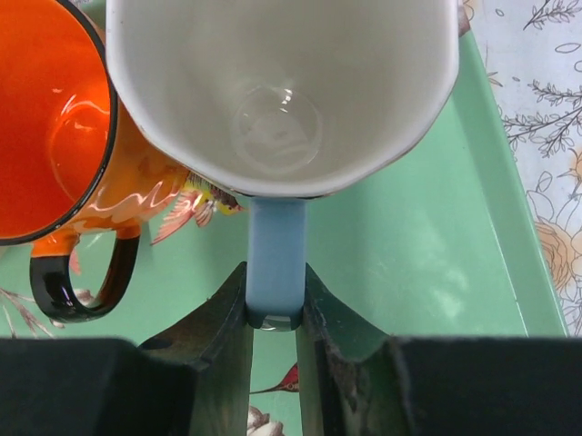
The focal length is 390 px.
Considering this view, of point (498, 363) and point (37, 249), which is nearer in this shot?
point (498, 363)

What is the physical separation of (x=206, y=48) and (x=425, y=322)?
0.16 metres

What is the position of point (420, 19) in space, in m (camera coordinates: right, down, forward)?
(0.030, -0.046, 0.092)

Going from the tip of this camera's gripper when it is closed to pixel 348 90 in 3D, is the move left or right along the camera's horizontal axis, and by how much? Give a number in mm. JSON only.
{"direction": "right", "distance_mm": 24}

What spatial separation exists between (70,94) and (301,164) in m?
0.14

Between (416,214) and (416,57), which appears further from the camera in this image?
(416,214)

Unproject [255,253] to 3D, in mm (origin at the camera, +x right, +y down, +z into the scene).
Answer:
(-10, 10, 104)

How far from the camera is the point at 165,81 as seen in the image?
10.0cm

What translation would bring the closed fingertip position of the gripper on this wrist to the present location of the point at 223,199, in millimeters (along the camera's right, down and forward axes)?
(-29, -30, 57)

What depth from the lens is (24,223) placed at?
5.80 inches

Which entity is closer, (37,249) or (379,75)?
(379,75)

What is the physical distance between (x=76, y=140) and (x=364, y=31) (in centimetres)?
16.4

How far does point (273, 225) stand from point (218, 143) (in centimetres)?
3.6

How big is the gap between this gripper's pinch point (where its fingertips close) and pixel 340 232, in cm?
6.4

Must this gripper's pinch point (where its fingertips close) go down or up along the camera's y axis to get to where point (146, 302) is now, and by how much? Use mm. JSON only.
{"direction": "down", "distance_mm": 26}

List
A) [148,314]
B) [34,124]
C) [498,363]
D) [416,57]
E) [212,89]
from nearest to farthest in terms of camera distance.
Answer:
[498,363] < [416,57] < [212,89] < [34,124] < [148,314]

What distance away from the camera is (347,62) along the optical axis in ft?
0.38

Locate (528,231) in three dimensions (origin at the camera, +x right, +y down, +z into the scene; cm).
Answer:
(11.0, 0.6, 18.6)

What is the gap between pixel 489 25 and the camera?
0.20m

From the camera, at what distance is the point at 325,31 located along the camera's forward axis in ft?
0.38

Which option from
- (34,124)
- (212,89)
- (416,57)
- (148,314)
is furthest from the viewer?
(148,314)

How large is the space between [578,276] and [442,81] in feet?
0.56

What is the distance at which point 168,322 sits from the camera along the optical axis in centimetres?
21.0

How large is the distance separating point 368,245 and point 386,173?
0.123 feet

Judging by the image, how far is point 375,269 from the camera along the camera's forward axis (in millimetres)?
202

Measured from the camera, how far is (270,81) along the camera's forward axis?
133 mm

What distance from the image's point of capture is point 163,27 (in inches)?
3.89
